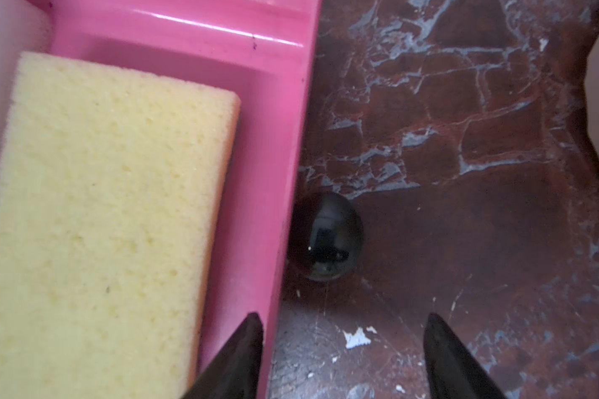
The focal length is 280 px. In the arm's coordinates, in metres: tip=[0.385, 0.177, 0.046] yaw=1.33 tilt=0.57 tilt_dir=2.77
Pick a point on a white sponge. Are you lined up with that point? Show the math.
White sponge: pixel (7, 35)
Spot straight below the gripper: (336, 290)
Gap right in the picture: about -0.118 m
Gap up in the picture: about 0.091 m
Picture right, in the arm's axes = (cos(yaw), sin(yaw)) = (cos(1.33), sin(1.33)) = (0.238, 0.971)
Picture up, in the arm's axes = (-sin(yaw), cos(yaw)) = (-0.971, 0.238)
Move = gap right * picture right + gap up * picture up = -0.118 * (0.238, 0.971) + 0.091 * (-0.971, 0.238) = (-0.116, -0.093) m
Goal = tip + move = (0.385, 0.177) + (-0.116, -0.093) = (0.269, 0.084) m
Distance to move = sqrt((-0.116)^2 + (-0.093)^2) = 0.149 m
Lined up (within 0.02 m)? 0.149 >= 0.02, so no
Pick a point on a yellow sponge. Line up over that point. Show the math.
Yellow sponge: pixel (79, 336)
Spot straight below the gripper: (336, 290)
Gap right in the picture: about -0.087 m
Gap up in the picture: about -0.003 m
Picture right, in the arm's axes = (cos(yaw), sin(yaw)) = (cos(1.33), sin(1.33)) = (0.238, 0.971)
Picture up, in the arm's axes = (-sin(yaw), cos(yaw)) = (-0.971, 0.238)
Move = gap right * picture right + gap up * picture up = -0.087 * (0.238, 0.971) + (-0.003) * (-0.971, 0.238) = (-0.018, -0.085) m
Goal = tip + move = (0.385, 0.177) + (-0.018, -0.085) = (0.367, 0.092) m
Distance to move = sqrt((-0.018)^2 + (-0.085)^2) = 0.087 m
Lined up before moving (within 0.02 m)? 0.087 >= 0.02, so no
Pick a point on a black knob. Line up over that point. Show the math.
Black knob: pixel (326, 234)
Spot straight below the gripper: (336, 290)
Gap right in the picture: about -0.005 m
Gap up in the picture: about 0.026 m
Picture right, in the arm's axes = (cos(yaw), sin(yaw)) = (cos(1.33), sin(1.33)) = (0.238, 0.971)
Picture up, in the arm's axes = (-sin(yaw), cos(yaw)) = (-0.971, 0.238)
Move = gap right * picture right + gap up * picture up = -0.005 * (0.238, 0.971) + 0.026 * (-0.971, 0.238) = (-0.026, 0.001) m
Goal = tip + move = (0.385, 0.177) + (-0.026, 0.001) = (0.359, 0.178) m
Distance to move = sqrt((-0.026)^2 + 0.001^2) = 0.026 m
Lined up before moving (within 0.02 m)? 0.026 >= 0.02, so no
